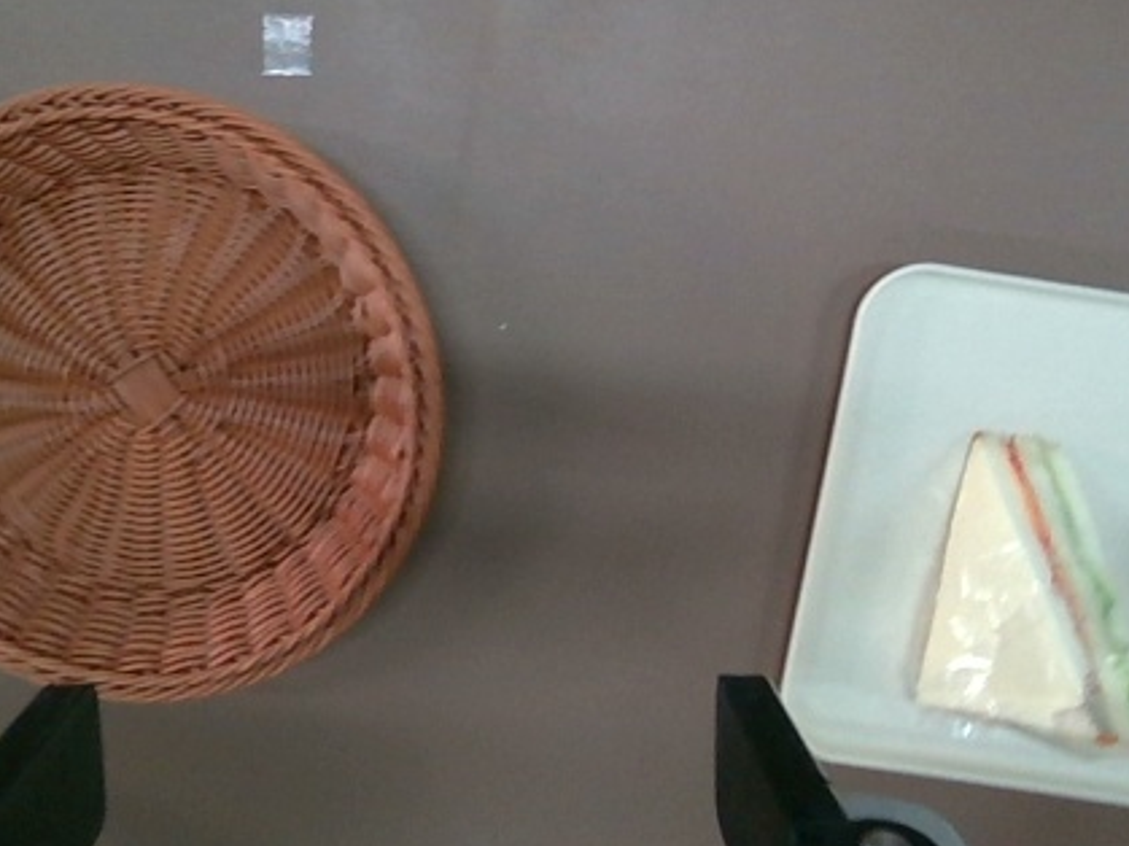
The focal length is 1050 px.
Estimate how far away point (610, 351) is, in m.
0.534
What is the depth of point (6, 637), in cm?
50.7
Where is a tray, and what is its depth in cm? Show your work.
Location: (906, 459)
Edge pixels: (1051, 794), (1127, 296)
Apparent span = sqrt((1127 - 1051)^2 + (794 - 296)^2) = 504 px
Physical span: about 26.8 cm
Distance = focal length * physical span / apparent span = 1050 * 26.8 / 504 = 55.8 cm
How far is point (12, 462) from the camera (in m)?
0.535
